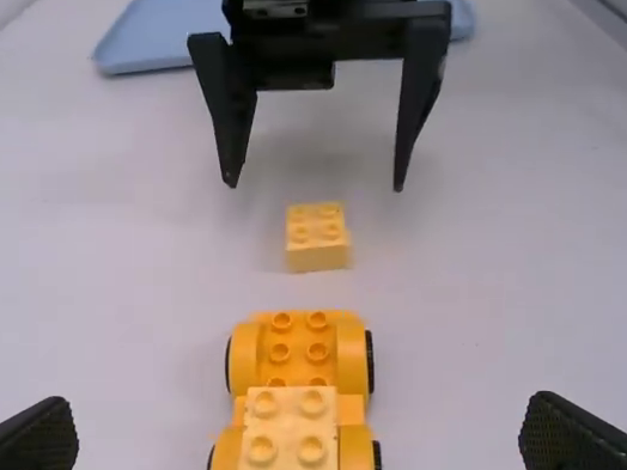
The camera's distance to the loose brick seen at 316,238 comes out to 24.8 cm.
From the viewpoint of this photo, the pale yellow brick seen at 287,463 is 14.7 cm away.
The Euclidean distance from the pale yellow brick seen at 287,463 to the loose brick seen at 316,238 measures 12.5 cm.
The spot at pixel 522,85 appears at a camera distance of 38.0 cm.
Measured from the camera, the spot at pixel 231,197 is 30.8 cm away.
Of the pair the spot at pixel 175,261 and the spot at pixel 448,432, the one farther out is the spot at pixel 175,261.
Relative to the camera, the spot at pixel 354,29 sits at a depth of 23.7 cm.
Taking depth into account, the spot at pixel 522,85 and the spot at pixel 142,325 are 33.6 cm apart.
